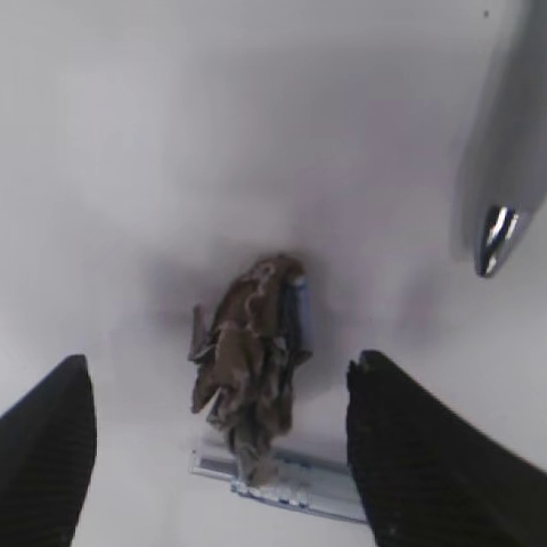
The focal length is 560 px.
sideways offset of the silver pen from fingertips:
right by 0.053 metres
